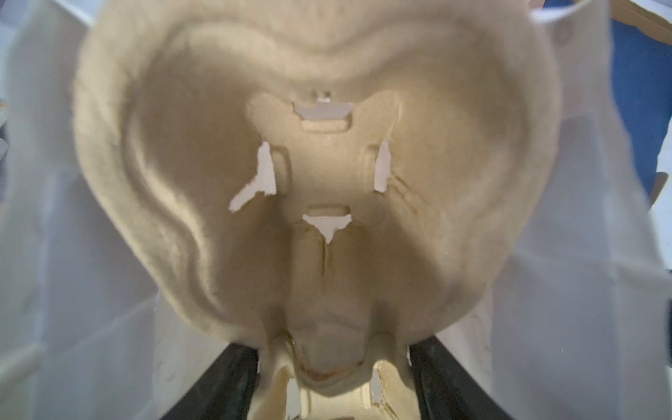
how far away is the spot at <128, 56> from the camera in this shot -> 4.7 centimetres
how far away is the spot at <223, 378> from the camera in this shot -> 6.8 centimetres
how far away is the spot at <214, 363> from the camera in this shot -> 7.4 centimetres
